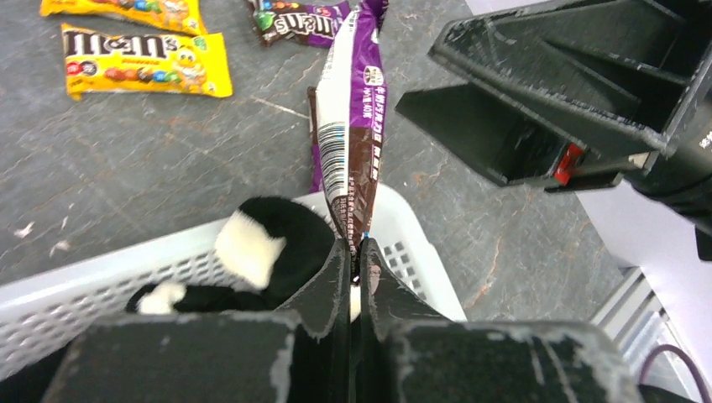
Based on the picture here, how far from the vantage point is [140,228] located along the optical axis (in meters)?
0.29

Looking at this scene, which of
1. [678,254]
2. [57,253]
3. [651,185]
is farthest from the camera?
[678,254]

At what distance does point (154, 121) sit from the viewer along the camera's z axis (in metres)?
0.32

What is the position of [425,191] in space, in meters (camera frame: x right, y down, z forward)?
(0.073, -0.012, 0.421)

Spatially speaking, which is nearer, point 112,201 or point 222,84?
point 112,201

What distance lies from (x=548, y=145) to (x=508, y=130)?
29 millimetres

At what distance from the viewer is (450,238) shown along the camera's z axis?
1.369 feet

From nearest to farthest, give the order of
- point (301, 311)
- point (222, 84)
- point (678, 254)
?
point (301, 311)
point (222, 84)
point (678, 254)

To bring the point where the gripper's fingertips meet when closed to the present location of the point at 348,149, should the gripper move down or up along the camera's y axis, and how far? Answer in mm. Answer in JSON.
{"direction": "up", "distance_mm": 38}

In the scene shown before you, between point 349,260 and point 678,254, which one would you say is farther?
point 678,254

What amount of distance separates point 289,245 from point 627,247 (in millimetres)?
567

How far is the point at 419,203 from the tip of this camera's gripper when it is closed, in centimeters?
27.3

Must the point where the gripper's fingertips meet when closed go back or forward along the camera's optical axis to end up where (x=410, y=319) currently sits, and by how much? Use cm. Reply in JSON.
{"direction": "back", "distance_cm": 7.6}

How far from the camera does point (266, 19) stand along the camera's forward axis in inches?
14.51

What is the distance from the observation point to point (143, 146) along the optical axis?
0.31 metres

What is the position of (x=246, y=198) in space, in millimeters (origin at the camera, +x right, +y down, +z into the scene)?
(-105, -4, 331)

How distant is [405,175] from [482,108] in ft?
0.69

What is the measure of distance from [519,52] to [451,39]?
25 millimetres

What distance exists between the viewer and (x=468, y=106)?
8.23 inches

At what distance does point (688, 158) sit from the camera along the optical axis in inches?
6.08

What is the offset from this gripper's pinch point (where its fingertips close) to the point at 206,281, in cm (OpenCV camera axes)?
(-10.1, 3.4, 9.1)

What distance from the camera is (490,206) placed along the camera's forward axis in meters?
0.46

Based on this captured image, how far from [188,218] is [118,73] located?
0.427 feet

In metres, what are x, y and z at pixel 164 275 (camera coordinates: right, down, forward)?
(-0.115, 0.043, 0.209)

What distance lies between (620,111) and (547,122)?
0.083 ft

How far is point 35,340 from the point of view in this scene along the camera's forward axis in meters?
0.20

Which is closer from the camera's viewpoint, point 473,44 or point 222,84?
point 473,44
